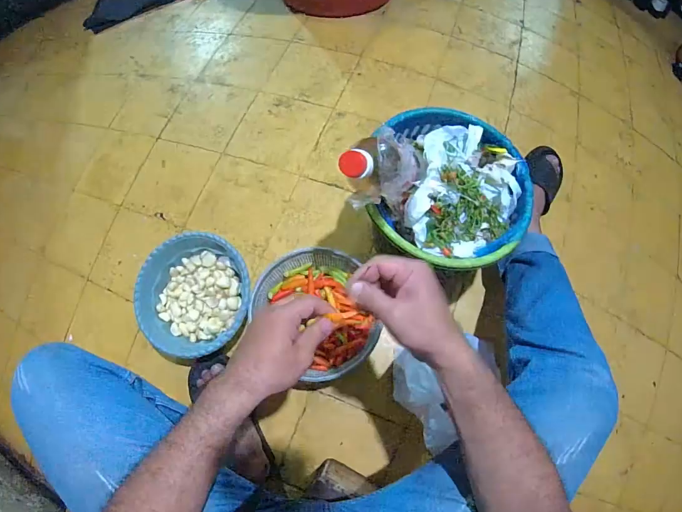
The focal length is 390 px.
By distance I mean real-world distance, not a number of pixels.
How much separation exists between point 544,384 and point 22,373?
616 mm

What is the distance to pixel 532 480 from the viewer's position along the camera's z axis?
0.30 m

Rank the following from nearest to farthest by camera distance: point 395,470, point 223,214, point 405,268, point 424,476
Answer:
point 405,268 < point 424,476 < point 395,470 < point 223,214

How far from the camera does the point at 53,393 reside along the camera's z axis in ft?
0.97

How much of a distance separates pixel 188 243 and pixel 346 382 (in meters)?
0.41

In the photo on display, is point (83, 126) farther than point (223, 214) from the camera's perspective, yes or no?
Yes

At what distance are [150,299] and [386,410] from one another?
51.9cm

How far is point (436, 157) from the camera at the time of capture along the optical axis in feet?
1.85

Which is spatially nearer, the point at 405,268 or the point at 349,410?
the point at 405,268

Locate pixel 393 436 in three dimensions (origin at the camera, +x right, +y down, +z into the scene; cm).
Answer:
(10.9, 34.7, 68.9)

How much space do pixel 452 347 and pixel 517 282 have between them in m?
0.32

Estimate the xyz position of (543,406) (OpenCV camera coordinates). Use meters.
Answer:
(0.254, 0.170, 0.399)

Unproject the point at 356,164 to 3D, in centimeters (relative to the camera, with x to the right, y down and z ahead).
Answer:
(1.9, -10.1, 42.0)

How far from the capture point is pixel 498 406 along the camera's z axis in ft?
1.09

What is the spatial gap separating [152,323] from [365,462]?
1.651 feet

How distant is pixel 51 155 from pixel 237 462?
1.06 meters

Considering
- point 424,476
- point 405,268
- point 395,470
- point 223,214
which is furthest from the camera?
point 223,214

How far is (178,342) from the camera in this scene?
2.184 feet

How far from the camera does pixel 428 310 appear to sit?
351mm

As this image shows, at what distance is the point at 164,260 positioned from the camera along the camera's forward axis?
0.71 metres

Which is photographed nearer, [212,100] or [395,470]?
[395,470]

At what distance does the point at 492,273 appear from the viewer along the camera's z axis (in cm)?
77.2

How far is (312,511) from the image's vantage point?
0.40 meters
